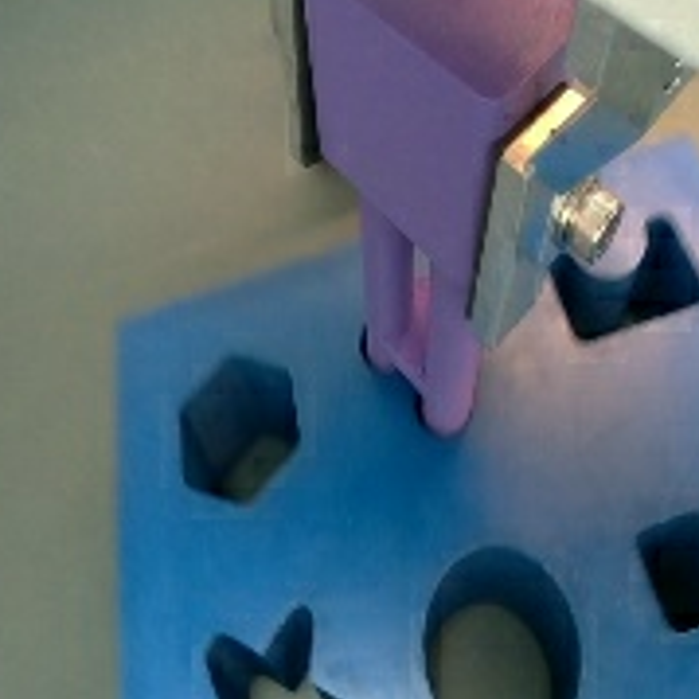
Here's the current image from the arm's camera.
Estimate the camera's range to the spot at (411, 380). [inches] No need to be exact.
7 in.

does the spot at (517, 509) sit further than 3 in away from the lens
Yes.

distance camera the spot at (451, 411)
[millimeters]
185 mm.

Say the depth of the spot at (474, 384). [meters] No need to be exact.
0.18 m.

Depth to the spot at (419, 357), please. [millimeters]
184 mm.

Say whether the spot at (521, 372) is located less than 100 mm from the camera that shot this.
No.

